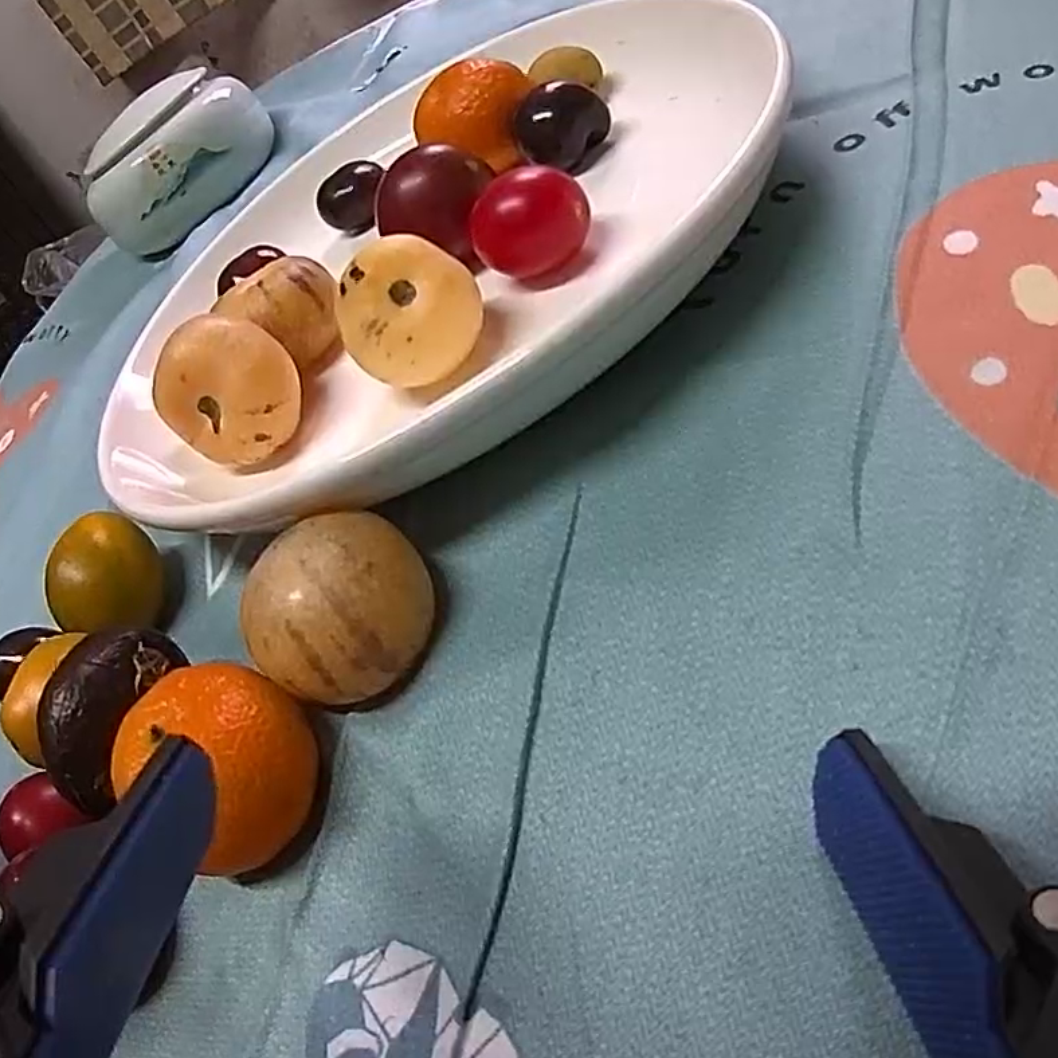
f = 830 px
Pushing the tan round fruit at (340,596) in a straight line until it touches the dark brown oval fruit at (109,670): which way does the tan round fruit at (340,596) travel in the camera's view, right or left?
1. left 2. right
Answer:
1. left
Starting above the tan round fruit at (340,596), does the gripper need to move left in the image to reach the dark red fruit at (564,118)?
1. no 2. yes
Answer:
1. no
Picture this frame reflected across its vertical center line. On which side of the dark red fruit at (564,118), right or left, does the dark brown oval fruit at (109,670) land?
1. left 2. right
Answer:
2. right
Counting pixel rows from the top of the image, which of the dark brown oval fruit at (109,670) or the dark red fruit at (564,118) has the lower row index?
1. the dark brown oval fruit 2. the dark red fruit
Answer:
2. the dark red fruit
